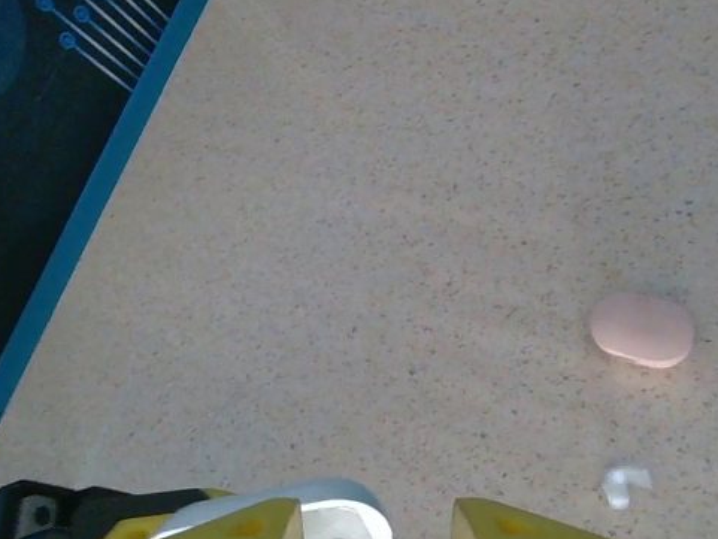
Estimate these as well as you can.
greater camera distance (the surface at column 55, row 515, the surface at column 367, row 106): the surface at column 367, row 106
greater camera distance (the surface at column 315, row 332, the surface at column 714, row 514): the surface at column 315, row 332
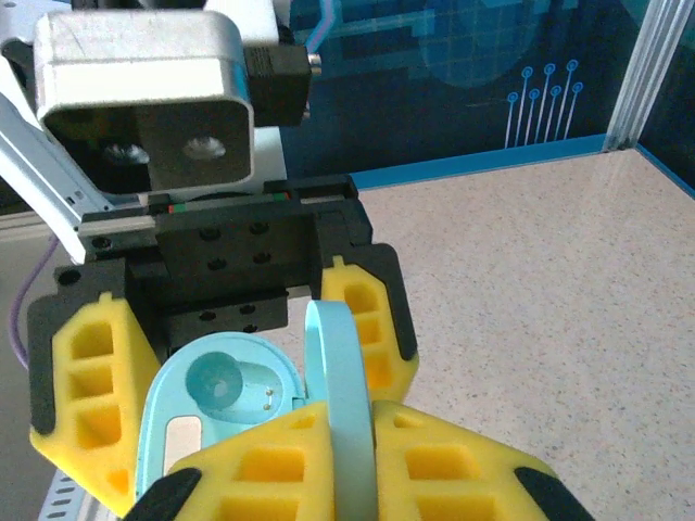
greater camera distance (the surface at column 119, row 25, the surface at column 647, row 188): the surface at column 647, row 188
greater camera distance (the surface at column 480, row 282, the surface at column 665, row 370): the surface at column 480, row 282
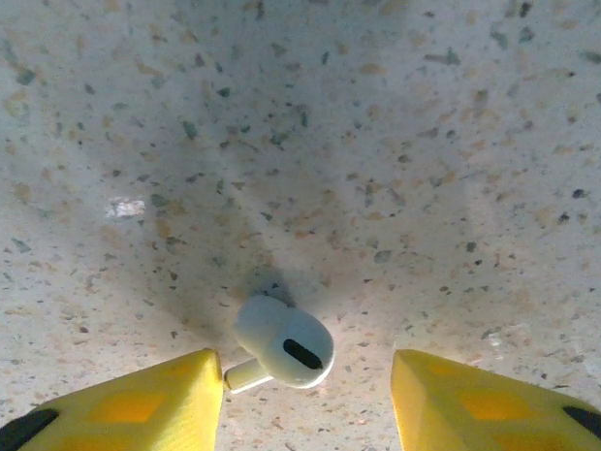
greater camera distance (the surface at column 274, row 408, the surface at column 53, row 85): the surface at column 274, row 408
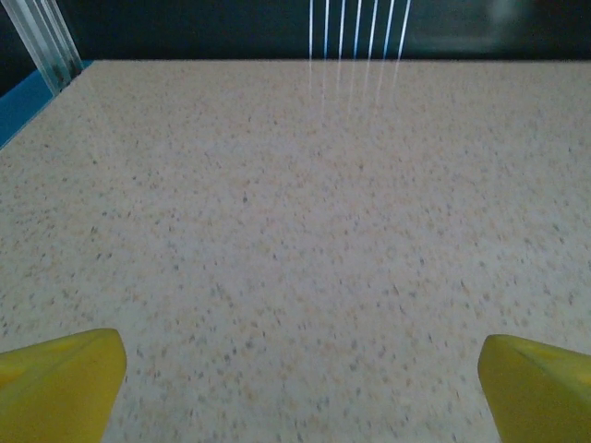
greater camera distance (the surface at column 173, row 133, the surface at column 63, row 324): the surface at column 173, row 133
